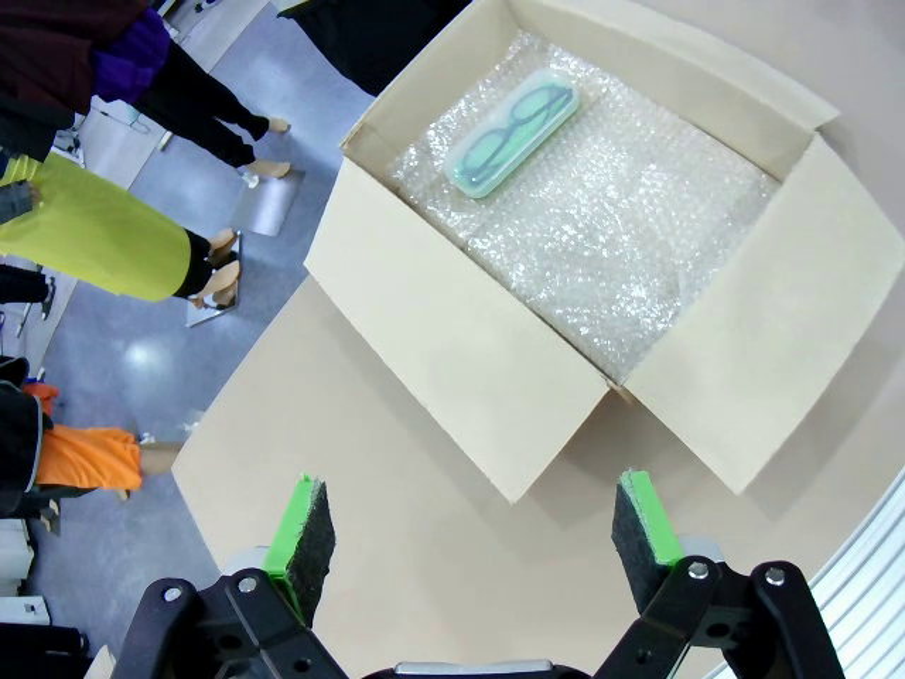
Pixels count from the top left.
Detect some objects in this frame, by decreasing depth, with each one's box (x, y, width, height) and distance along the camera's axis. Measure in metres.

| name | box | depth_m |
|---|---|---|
| eyeglasses | [457, 83, 119, 104] | 0.477 |
| clear bubble wrap | [390, 33, 389, 350] | 0.441 |
| open cardboard box | [307, 0, 598, 502] | 0.304 |

